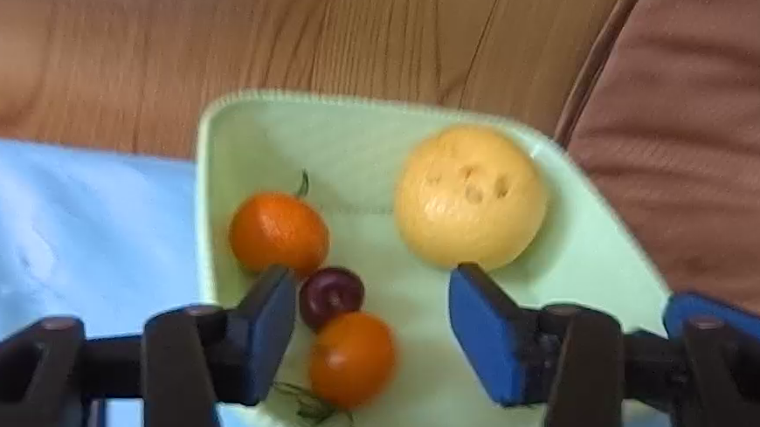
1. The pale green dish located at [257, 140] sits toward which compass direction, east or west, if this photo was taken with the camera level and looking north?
west
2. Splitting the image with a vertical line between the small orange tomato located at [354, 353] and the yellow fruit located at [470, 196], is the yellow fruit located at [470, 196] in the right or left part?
right
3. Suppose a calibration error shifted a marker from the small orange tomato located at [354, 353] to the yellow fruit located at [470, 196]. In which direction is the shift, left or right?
right
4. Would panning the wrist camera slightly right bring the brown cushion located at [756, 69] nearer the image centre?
yes
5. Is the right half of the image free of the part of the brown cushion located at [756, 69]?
no
